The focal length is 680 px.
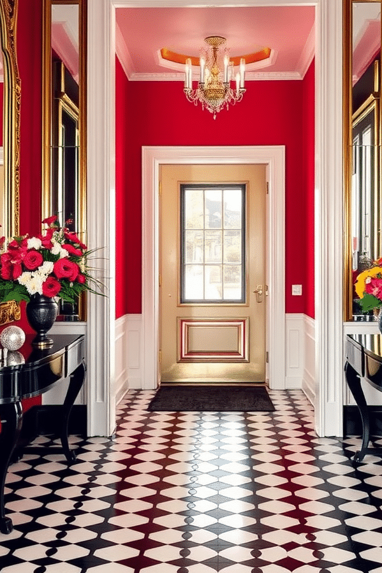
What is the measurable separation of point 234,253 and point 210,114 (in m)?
1.63

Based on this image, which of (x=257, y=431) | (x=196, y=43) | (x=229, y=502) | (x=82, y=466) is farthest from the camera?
(x=196, y=43)

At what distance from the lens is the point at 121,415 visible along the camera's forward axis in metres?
6.43

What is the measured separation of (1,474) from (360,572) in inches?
73.2

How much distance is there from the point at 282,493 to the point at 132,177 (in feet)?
14.4

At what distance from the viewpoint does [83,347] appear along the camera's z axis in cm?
538

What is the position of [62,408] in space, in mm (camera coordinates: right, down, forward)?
(-926, 883, 5026)

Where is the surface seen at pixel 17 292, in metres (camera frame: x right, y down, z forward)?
(-1.06, 0.03, 4.24)

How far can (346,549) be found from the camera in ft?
11.1

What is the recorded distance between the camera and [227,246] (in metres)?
8.06

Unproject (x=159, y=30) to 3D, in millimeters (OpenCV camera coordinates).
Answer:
(-303, -2434, 6421)

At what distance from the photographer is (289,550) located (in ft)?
11.1

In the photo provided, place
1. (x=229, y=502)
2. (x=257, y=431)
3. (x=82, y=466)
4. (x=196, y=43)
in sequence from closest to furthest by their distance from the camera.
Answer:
(x=229, y=502), (x=82, y=466), (x=257, y=431), (x=196, y=43)

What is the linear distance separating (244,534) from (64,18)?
4.11 m

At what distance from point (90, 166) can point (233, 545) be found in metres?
3.18

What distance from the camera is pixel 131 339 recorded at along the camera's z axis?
767cm

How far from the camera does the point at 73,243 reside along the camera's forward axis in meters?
4.56

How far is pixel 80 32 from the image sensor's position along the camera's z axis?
545cm

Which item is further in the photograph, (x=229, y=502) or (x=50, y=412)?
(x=50, y=412)

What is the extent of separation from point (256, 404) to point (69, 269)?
323 centimetres

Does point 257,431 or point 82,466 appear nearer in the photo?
point 82,466

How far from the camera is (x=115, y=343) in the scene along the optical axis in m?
6.60

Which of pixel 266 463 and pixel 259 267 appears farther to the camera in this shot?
pixel 259 267
